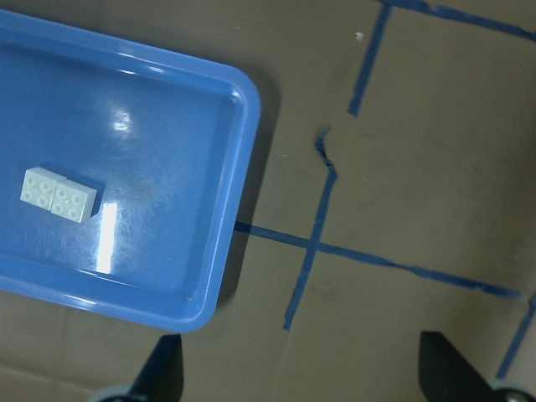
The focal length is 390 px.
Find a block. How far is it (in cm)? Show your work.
Location: (39, 183)
Edges: (34, 204), (47, 171)
Apparent size = sqrt((47 - 34)**2 + (204 - 171)**2) = 35 px
True size ~ 3.6 cm
Distance = focal length * true size / apparent size = 390 * 3.6 / 35 = 40.1 cm
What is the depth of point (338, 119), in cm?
37.2
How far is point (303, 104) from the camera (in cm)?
37.0
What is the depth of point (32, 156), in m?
0.401
